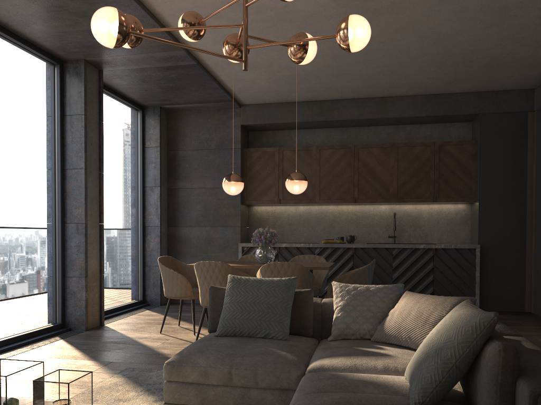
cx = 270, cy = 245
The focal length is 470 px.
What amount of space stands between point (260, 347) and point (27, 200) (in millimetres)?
3185

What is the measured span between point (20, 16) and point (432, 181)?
5.31 m

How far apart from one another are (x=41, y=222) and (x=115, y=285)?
66.6 inches

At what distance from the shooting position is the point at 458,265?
6.39m

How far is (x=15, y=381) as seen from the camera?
1.68 m

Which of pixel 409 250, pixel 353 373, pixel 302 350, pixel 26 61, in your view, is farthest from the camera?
pixel 409 250

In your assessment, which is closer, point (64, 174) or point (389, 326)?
point (389, 326)

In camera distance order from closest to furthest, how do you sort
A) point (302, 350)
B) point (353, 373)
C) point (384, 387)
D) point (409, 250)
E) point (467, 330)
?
point (467, 330), point (384, 387), point (353, 373), point (302, 350), point (409, 250)

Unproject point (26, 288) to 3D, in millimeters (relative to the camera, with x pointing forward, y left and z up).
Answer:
(4690, 2456, -433)

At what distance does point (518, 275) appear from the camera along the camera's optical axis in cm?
632

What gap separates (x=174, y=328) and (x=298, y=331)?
8.04ft

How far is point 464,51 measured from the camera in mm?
5014

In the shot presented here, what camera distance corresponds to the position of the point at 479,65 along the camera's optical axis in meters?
5.42

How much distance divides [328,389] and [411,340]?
0.89 meters

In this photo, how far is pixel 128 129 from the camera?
666 centimetres

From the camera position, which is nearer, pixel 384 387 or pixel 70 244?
pixel 384 387

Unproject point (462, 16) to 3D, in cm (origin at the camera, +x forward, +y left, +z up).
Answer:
(421, -173, 206)

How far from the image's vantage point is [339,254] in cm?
672

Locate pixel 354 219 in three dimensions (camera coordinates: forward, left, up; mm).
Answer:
(7248, -1301, 398)

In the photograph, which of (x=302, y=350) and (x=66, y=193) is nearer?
(x=302, y=350)

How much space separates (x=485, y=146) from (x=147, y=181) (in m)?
4.86

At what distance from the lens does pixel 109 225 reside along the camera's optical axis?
20.3 ft

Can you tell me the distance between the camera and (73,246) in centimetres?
519
